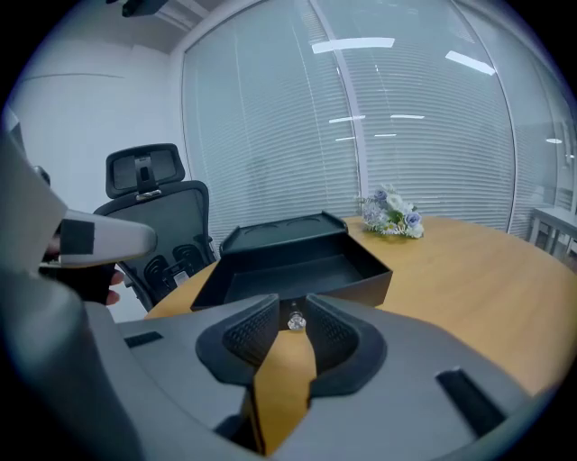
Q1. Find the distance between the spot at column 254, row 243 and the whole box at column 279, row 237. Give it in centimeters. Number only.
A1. 5

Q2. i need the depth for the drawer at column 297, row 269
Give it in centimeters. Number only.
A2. 25

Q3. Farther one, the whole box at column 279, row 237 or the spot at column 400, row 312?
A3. whole box at column 279, row 237

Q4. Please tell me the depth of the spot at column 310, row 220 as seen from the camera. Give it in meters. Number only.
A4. 0.32

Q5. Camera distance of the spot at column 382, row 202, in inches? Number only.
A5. 13

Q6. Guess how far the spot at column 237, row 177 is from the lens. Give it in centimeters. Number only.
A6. 73

